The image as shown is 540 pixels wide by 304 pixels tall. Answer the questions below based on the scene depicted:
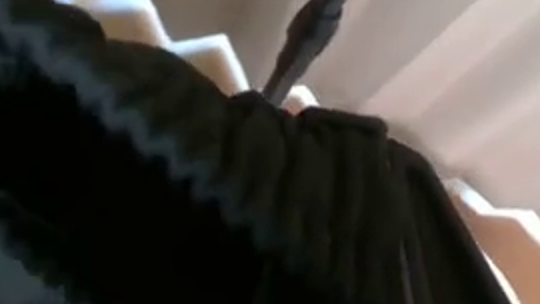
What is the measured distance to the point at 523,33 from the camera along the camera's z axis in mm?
955

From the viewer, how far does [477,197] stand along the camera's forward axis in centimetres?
145.1

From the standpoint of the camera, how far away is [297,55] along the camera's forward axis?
524 mm

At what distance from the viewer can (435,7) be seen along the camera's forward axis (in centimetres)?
99.1

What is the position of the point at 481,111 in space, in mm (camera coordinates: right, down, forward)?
(382, -73, 1154)

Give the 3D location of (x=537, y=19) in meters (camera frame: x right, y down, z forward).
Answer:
(0.389, -0.192, 0.931)

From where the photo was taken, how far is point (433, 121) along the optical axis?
1.244 metres

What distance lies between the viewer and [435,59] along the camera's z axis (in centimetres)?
109.1

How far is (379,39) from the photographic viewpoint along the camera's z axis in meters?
1.125

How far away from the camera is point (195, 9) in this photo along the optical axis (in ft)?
4.164

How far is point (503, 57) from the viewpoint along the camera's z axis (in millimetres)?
1009

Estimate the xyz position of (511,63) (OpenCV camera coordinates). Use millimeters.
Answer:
(388, -142, 1027)
